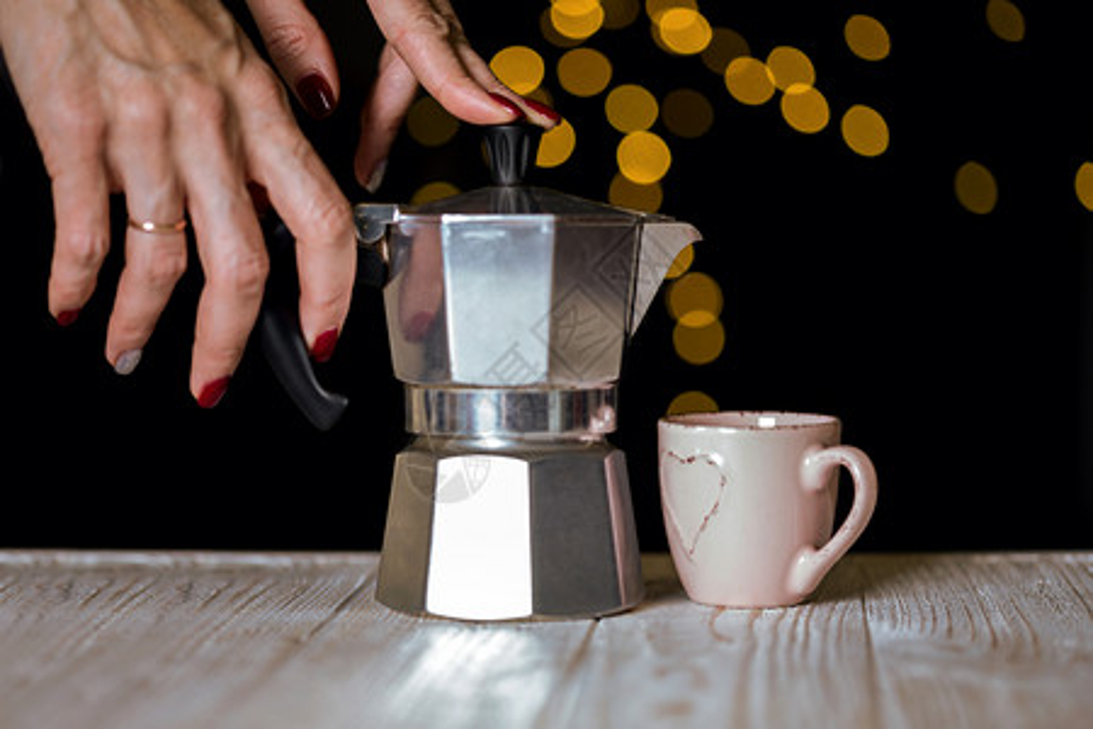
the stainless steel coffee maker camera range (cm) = 69.2
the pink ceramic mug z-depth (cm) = 69.9
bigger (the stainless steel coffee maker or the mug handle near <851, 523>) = stainless steel coffee maker
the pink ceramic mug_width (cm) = 7.2
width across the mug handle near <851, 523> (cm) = 2.5
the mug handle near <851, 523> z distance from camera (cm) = 69.7
